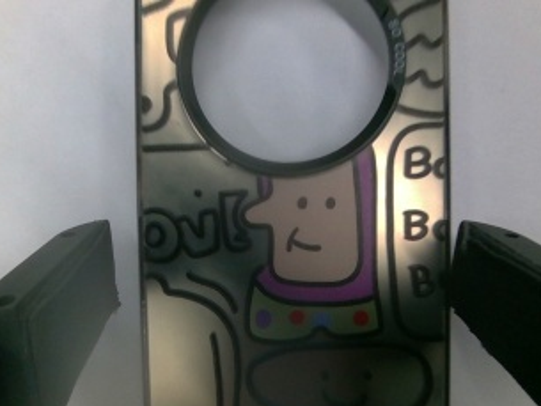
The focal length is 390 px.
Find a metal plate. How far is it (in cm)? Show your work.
Location: (295, 249)
Edge pixels: (142, 212), (446, 212)
Apparent size = 446 - 142 = 304 px
Real size ~ 7.4 cm
Depth = focal length * real size / apparent size = 390 * 7.4 / 304 = 9.5 cm
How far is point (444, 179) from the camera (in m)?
0.09
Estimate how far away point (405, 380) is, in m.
0.10
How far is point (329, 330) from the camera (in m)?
0.10
